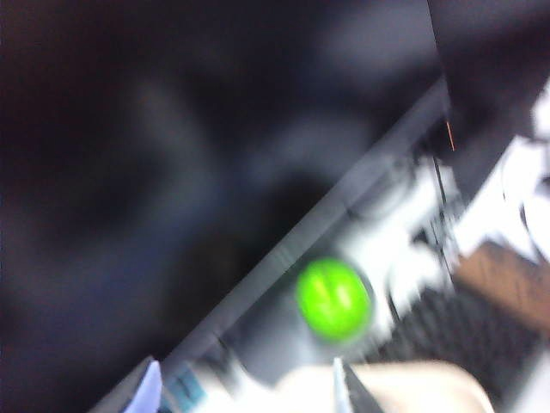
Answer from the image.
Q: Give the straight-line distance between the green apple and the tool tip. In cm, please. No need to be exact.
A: My estimate: 36 centimeters.
